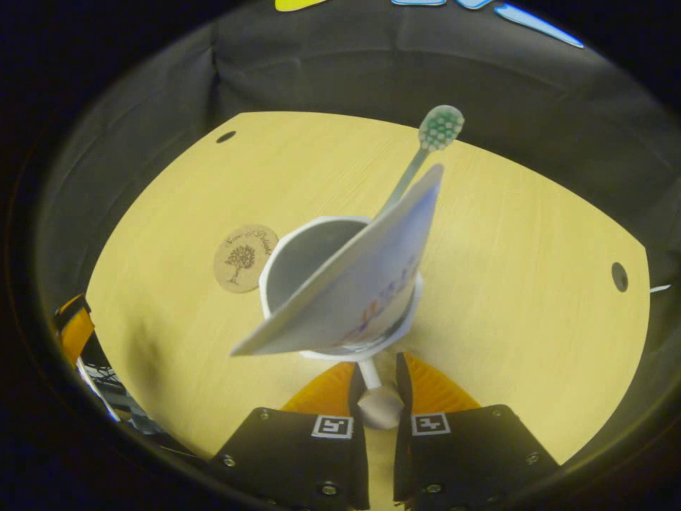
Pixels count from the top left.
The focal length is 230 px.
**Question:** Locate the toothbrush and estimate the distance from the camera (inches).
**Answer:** (431, 138), 3.4 inches

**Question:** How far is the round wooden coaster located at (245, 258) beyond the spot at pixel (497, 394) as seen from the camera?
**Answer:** The gap is 4.8 inches.

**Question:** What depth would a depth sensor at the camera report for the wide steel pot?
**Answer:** I can't see the wide steel pot here.

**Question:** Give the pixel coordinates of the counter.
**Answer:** (528, 270)

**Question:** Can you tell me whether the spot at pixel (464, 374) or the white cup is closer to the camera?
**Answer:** That would be the white cup.

